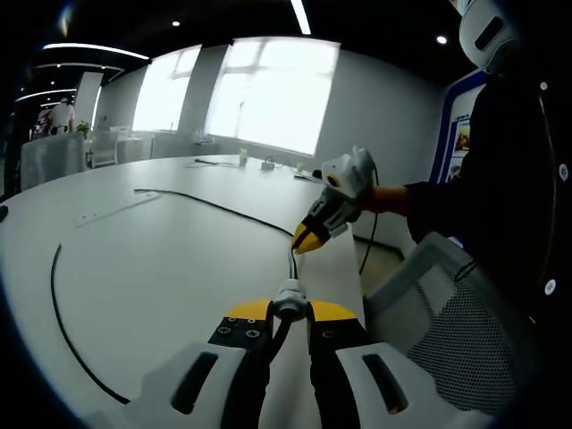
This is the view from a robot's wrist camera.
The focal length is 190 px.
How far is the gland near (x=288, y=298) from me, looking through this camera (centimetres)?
11.1
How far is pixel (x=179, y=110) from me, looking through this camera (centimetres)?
262.0
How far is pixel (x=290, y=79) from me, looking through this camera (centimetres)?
215.3
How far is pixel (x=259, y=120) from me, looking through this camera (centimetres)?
243.9
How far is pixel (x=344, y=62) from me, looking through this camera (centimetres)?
187.6
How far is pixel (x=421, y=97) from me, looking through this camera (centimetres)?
173.7
